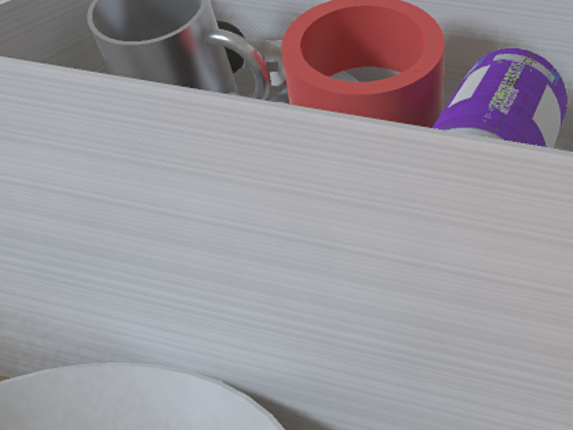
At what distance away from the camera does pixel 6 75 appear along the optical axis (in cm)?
46.3

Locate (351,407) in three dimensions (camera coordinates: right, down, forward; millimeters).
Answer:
(36, 107, 479)

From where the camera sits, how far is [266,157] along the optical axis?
42.2 centimetres

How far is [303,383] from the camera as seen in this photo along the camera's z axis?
1.592ft

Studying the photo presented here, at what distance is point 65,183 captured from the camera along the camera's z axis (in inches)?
19.03

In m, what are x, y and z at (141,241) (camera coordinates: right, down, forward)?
(-0.077, 0.015, 0.482)

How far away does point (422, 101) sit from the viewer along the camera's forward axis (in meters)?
0.512

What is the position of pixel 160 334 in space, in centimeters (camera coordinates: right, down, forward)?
(-7.1, 6.9, 51.2)

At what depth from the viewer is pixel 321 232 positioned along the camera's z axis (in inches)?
16.90

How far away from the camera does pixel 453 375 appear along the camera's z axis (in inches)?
17.28

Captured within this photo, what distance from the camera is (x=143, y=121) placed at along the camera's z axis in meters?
0.441

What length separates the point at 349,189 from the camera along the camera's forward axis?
0.411 metres
